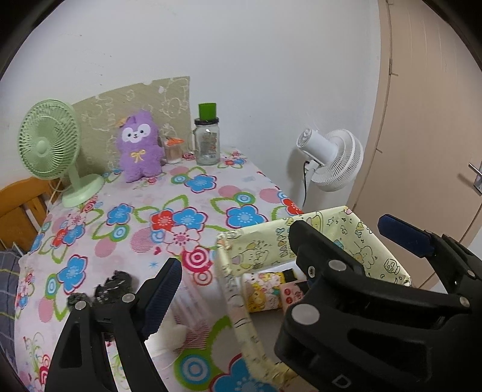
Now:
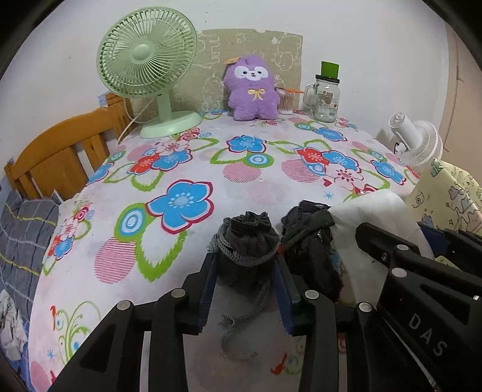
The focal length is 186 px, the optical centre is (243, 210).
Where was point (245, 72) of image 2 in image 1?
[129, 135]
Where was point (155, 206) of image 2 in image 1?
[61, 276]
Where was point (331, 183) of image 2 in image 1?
[161, 251]
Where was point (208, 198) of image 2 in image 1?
[84, 270]
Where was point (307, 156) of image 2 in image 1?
[157, 221]
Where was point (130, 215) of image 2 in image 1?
[50, 282]
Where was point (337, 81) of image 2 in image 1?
[216, 121]
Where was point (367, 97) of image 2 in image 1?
[271, 120]
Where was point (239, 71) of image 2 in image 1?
[125, 134]
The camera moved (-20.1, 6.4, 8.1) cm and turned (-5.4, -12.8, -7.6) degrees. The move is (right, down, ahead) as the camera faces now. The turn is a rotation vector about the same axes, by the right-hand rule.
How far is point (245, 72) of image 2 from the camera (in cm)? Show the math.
Match in image 1: (129, 135)
Lens distortion: too large to triangulate
Depth ≈ 39.0 cm
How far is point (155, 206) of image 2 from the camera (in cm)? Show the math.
Match in image 1: (61, 276)
Lens distortion: too large to triangulate
Depth ≈ 21.1 cm
